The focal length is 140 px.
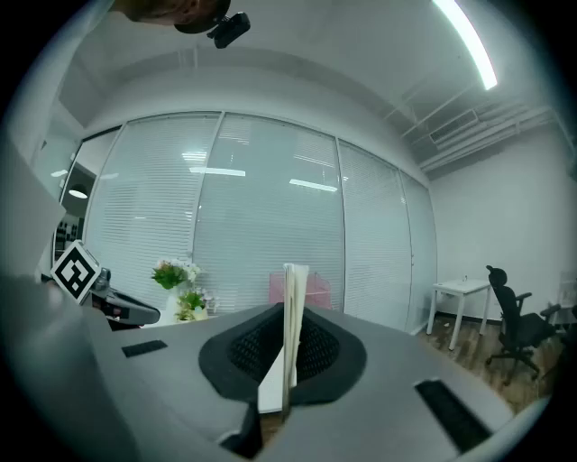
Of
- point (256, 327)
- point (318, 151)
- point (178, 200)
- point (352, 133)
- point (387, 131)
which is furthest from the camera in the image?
point (387, 131)

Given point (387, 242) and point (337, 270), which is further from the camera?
point (387, 242)

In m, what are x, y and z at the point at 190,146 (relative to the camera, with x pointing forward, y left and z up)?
(0.850, 0.782, 0.668)

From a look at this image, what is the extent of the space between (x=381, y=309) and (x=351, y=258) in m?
0.718

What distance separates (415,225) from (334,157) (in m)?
1.585

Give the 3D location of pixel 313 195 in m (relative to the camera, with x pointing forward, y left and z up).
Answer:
(1.085, -0.204, 0.283)

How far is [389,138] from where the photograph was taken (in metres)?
1.871

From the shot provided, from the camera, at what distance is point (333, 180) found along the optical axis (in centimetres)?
119.5

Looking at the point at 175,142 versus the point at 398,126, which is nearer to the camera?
the point at 175,142

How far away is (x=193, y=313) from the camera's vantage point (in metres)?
0.556

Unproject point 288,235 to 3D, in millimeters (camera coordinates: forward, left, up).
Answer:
(951, 2, -36)

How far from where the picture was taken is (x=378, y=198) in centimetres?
138.4

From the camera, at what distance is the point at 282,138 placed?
112.2 cm

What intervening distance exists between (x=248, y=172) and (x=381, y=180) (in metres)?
1.614

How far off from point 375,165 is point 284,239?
1623 millimetres

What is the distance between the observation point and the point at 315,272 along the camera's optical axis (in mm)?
958

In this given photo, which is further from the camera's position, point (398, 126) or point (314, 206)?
point (398, 126)

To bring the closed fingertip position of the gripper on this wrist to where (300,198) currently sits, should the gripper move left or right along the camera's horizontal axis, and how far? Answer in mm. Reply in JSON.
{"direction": "right", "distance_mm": 103}

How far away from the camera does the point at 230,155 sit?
36.96 inches

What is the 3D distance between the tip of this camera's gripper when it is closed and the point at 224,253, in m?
0.804

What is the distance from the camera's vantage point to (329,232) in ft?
3.480

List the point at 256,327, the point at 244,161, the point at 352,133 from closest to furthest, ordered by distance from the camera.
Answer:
the point at 256,327 < the point at 244,161 < the point at 352,133

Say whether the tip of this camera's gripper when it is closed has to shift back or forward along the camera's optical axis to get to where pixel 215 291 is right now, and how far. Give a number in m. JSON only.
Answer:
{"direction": "forward", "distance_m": 0.632}

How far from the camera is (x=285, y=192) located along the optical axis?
3.315ft

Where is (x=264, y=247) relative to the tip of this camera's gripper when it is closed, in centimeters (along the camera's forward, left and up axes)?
(77.8, 15.0, -6.4)

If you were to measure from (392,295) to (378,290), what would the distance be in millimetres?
299

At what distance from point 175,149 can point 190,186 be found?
0.412 m
